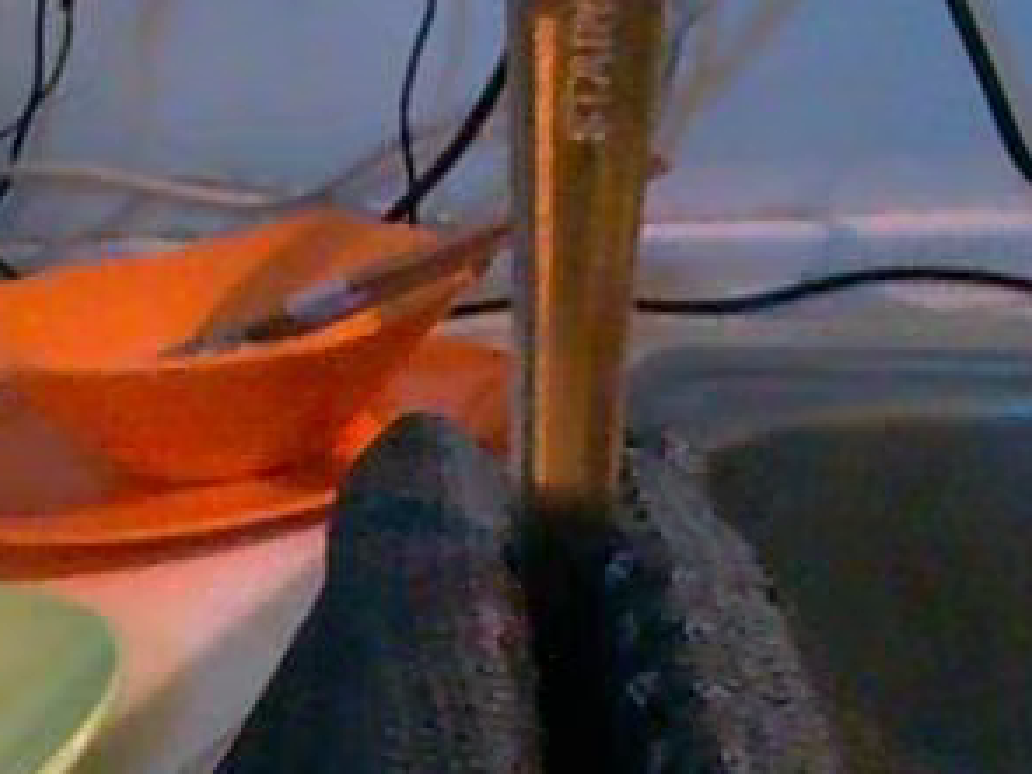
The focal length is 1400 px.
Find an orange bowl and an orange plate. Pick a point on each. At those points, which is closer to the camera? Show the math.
Orange bowl: pixel (36, 337), depth ≈ 52.0 cm
Orange plate: pixel (22, 495), depth ≈ 47.1 cm
Depths: 47.1 < 52.0
Answer: orange plate
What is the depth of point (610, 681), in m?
0.073
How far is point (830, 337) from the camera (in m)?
0.528
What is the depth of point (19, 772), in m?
0.283
